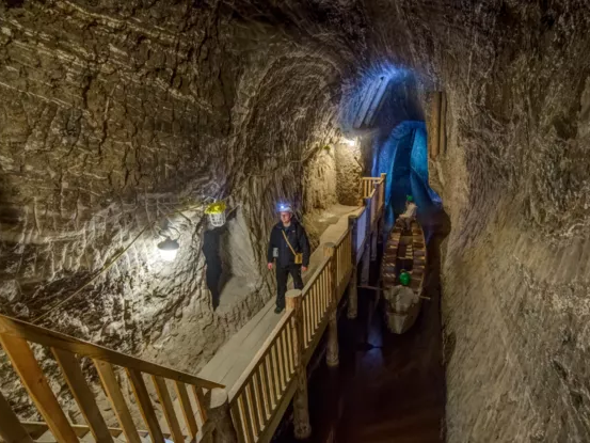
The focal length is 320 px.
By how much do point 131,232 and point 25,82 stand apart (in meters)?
2.16

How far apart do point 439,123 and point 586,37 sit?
7267 mm

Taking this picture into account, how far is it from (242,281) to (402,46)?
24.2 ft

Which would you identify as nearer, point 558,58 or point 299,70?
point 558,58

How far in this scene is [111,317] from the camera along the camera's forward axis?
497 centimetres

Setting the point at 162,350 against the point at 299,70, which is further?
the point at 299,70

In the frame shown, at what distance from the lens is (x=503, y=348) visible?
3376 mm

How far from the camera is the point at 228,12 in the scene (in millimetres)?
5547

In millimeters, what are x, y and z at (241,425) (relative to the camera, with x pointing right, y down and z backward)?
(-608, 2400, -3867)

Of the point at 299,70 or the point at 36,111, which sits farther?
the point at 299,70

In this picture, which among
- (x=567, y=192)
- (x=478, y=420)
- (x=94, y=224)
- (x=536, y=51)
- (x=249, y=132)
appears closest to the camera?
(x=567, y=192)

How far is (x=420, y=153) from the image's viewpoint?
22475mm

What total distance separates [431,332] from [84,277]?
8957 mm

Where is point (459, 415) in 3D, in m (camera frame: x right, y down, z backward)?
(2.44, 2.86, -4.57)

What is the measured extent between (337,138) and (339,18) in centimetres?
530

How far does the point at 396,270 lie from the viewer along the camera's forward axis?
39.0ft

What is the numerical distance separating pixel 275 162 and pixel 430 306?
7251 millimetres

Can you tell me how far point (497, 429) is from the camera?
306 centimetres

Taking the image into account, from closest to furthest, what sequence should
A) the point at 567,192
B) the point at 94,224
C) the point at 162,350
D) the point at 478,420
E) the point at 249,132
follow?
the point at 567,192
the point at 478,420
the point at 94,224
the point at 162,350
the point at 249,132

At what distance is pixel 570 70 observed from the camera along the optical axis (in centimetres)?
246

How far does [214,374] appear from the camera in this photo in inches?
207

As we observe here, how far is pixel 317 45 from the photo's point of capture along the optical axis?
778cm

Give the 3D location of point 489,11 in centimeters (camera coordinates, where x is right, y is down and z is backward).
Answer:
(244, -263, -384)
